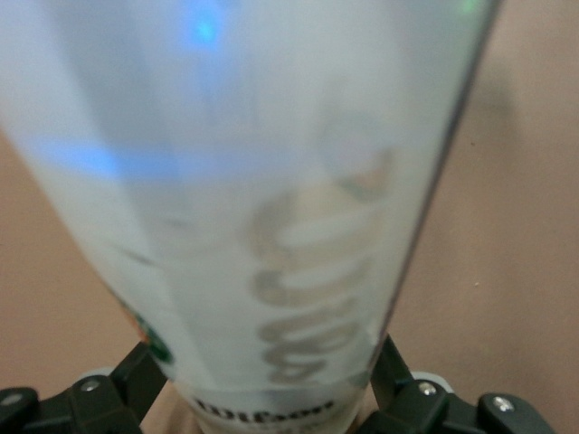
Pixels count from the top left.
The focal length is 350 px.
Of the point at (109,399) and the point at (362,376), the one farther from the camera is the point at (362,376).
The point at (372,111) sits 20 cm from the camera.
The camera sees the point at (181,16) at a depth of 15 cm.
From where the picture was taken, the point at (88,251) is about 20 cm away.
The range from the camera to the point at (491,166) is 29 cm.
The distance of the point at (491,166) from the point at (109,399) is about 30 cm.
Measured from the camera, the point at (454,278) is 21 cm away.
